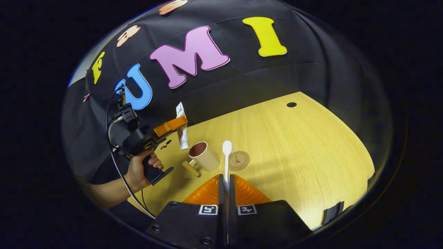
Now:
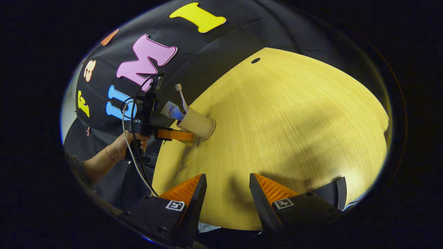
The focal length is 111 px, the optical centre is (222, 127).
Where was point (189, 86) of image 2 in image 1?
[216, 102]
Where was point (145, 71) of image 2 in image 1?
[183, 67]
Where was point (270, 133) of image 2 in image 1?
[305, 179]
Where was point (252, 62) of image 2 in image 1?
[287, 105]
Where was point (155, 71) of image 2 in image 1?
[194, 72]
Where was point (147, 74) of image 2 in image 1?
[184, 71]
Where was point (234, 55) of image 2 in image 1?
[273, 90]
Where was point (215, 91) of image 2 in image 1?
[244, 119]
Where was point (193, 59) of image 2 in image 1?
[237, 79]
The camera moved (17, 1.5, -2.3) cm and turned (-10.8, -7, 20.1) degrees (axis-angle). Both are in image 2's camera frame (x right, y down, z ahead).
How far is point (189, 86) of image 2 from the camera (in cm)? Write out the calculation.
Same point in image 1: (216, 102)
Lens distortion: too large to triangulate
Estimated depth ≈ 62.0 cm
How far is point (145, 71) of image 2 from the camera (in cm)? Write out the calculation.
Same point in image 1: (183, 67)
Lens distortion: too large to triangulate
Estimated depth ≈ 44.2 cm
